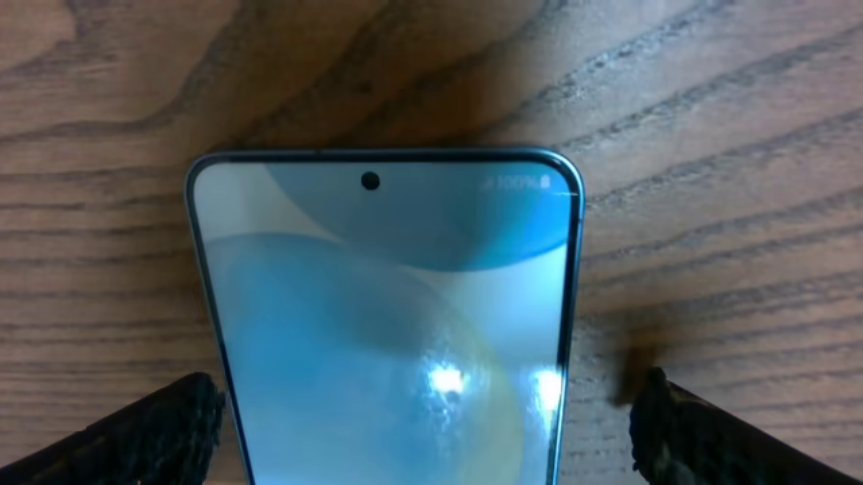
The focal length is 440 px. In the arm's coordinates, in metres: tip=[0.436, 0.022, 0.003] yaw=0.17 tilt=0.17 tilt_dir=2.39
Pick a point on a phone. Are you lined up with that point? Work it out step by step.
Phone: pixel (391, 324)
Where the gripper would land: (430, 390)
Error right in the image ≈ -0.008 m
Error up in the image ≈ 0.016 m
Image right, in the arm's axes = (cos(yaw), sin(yaw)) = (cos(0.17), sin(0.17)) = (0.986, 0.169)
Image up, in the arm's axes = (-sin(yaw), cos(yaw)) = (-0.169, 0.986)
Move = error right × image right + error up × image up = -0.008 × (0.986, 0.169) + 0.016 × (-0.169, 0.986) = (-0.011, 0.014) m
Target = tip + move = (0.436, 0.022) + (-0.011, 0.014) = (0.425, 0.036) m
Length of the move = √((-0.011)² + 0.014²) = 0.018 m
Lined up (within 0.02 m)? 0.018 < 0.02, so yes
